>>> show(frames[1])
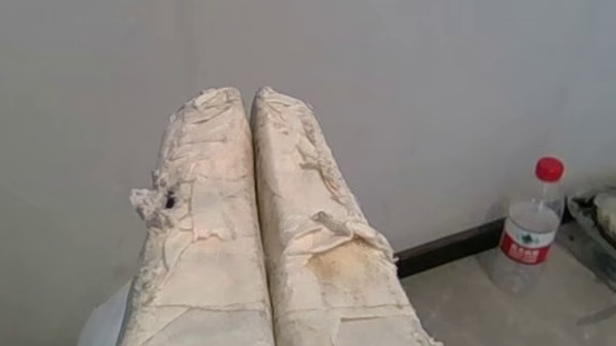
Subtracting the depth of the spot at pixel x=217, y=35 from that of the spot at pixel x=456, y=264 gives 41.5 centimeters.
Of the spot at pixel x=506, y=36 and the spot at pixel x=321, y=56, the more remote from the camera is the spot at pixel x=506, y=36.
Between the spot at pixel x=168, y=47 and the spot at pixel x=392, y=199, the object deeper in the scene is the spot at pixel x=392, y=199.
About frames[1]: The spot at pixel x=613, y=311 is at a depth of 108.8 centimeters.
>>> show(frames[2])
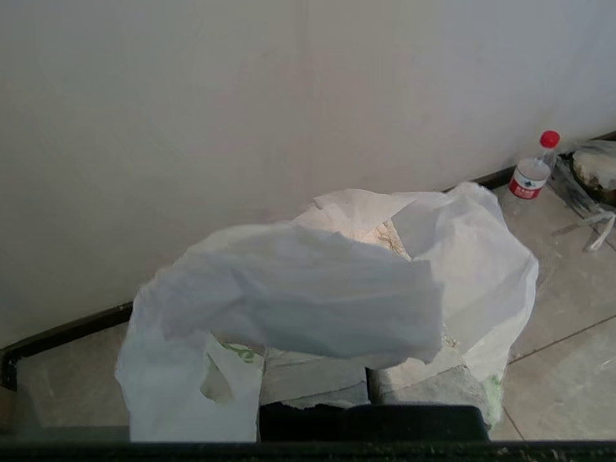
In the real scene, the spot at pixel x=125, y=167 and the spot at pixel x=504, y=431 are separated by 72.0 centimeters, point to point.
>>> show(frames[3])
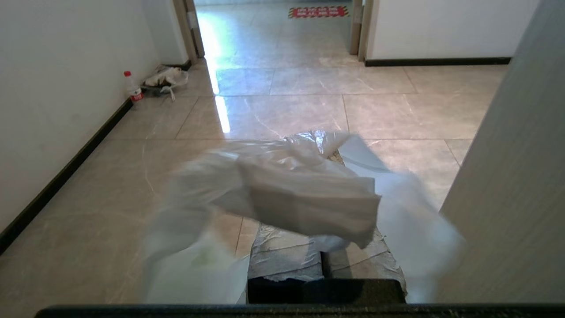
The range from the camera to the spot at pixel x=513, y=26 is 165.4 centimeters.
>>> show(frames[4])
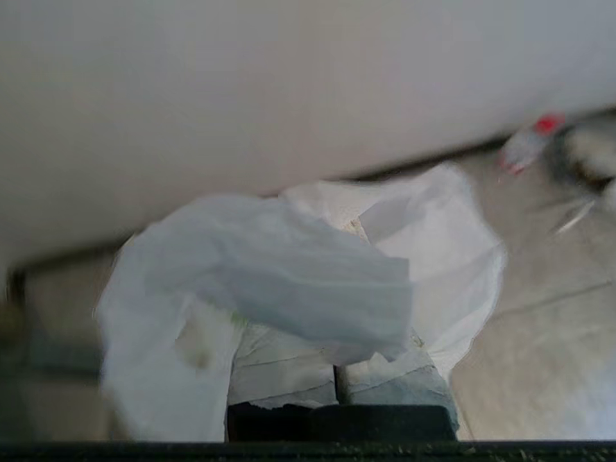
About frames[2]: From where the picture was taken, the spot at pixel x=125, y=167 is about 59.5 centimeters away.
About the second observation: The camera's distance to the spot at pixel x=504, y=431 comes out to 66.5 centimeters.
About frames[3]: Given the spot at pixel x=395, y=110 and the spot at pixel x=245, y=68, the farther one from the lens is the spot at pixel x=245, y=68.
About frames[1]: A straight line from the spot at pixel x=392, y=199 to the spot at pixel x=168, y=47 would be 43.2 centimeters long.
